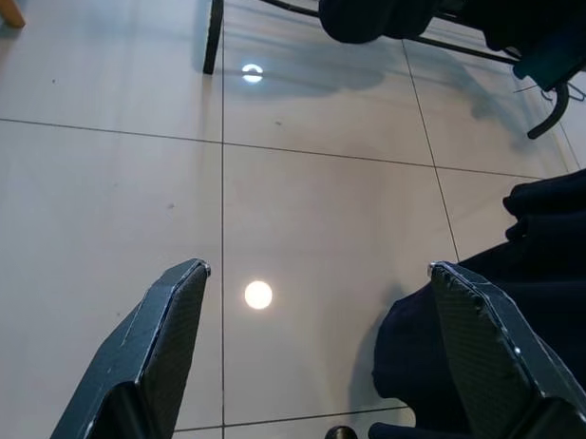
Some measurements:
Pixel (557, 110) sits 1.130 m from the camera.
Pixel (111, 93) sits 0.838 m from the camera.
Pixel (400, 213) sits 0.868 m from the camera.
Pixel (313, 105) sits 0.948 m from the camera.
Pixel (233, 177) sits 0.828 m from the camera.
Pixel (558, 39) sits 0.958 m from the camera.
